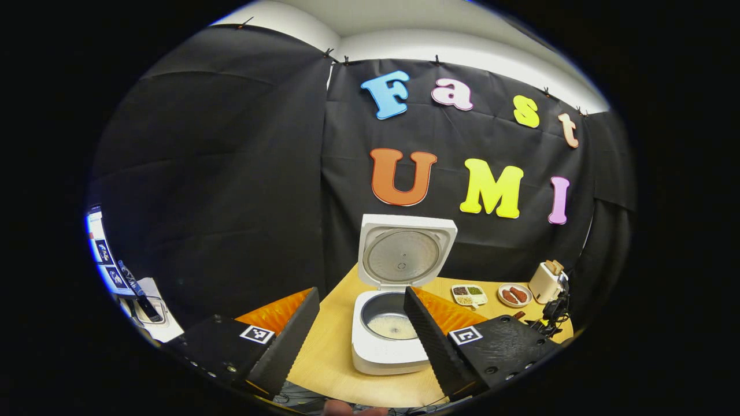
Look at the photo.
### Please determine whether the surface at (339, 243) is closer to the camera than the surface at (269, 89). Write 1 for yes and 0 for no.
0

